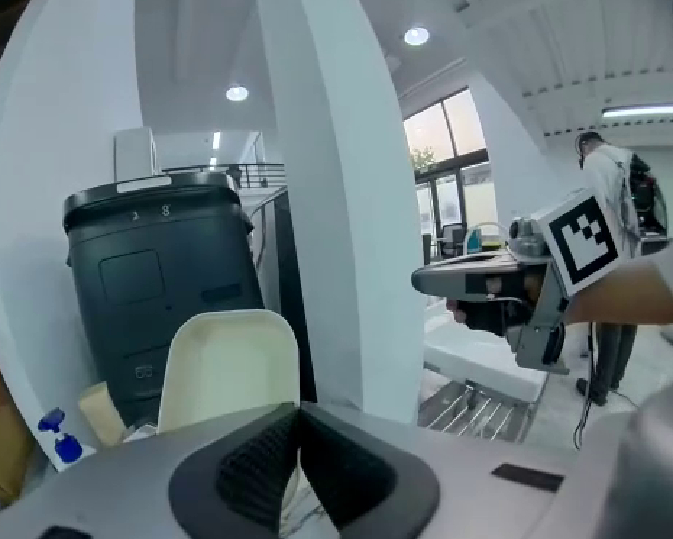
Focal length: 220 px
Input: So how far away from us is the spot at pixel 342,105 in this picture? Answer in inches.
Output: 14.7 inches.
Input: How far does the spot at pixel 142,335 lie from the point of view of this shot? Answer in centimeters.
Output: 41.3 centimeters.
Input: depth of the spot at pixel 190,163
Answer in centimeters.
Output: 418.4 centimeters.
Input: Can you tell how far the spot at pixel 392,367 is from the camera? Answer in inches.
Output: 18.4 inches.
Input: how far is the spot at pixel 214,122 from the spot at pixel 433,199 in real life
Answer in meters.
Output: 5.881 meters.
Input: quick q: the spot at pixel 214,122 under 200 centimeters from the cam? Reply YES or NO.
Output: NO.
